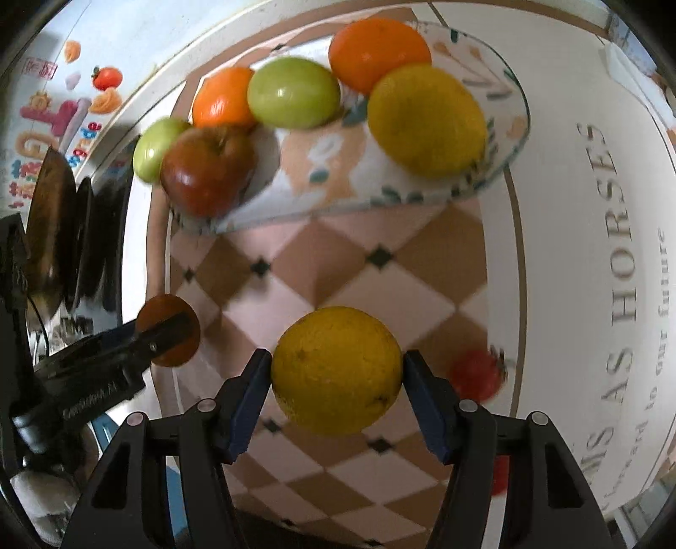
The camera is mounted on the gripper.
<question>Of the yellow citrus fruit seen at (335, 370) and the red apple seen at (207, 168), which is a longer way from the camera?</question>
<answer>red apple</answer>
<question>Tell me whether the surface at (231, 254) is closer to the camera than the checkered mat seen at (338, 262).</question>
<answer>no</answer>
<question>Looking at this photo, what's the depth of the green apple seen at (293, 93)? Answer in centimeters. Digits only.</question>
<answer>11.5</answer>
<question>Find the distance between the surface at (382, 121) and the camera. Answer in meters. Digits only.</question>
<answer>0.093</answer>
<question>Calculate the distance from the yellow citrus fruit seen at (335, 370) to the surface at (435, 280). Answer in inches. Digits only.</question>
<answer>3.2</answer>
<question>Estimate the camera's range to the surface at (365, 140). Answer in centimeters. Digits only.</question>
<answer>14.3</answer>
